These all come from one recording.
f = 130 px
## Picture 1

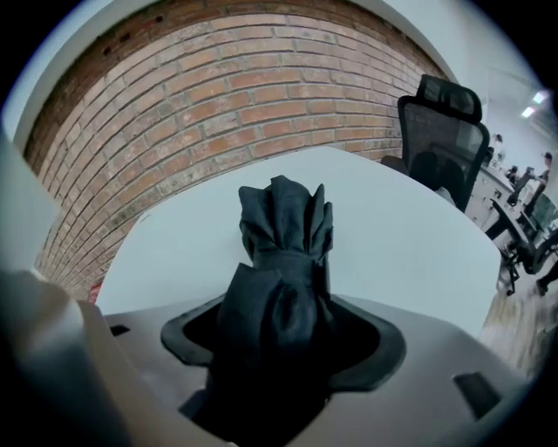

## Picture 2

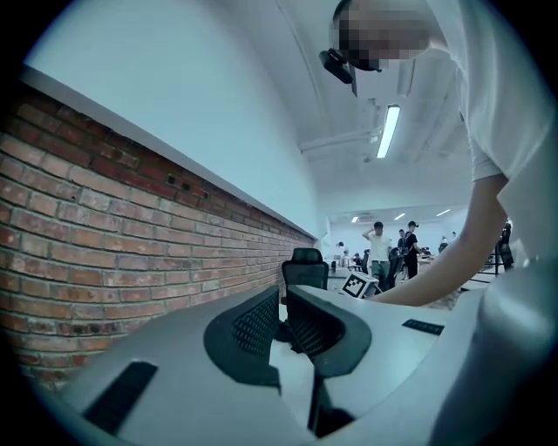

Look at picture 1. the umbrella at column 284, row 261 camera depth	10 centimetres.
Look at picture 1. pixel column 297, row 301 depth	9 centimetres.
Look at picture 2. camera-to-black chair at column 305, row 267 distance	132 centimetres.
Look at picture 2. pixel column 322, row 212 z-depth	341 centimetres.
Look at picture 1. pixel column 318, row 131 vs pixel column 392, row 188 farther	Pixel column 318, row 131.
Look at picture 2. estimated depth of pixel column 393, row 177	278 centimetres.
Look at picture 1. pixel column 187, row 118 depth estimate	28 centimetres.
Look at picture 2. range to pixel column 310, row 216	237 centimetres.
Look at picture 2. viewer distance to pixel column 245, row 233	90 centimetres.
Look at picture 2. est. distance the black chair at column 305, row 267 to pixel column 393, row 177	351 centimetres.
